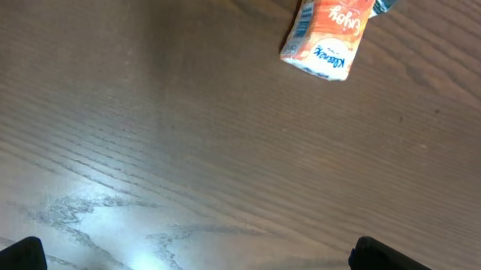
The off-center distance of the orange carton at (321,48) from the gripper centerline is 10.0 cm right.
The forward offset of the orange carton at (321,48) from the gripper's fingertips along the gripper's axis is 18.8 cm.
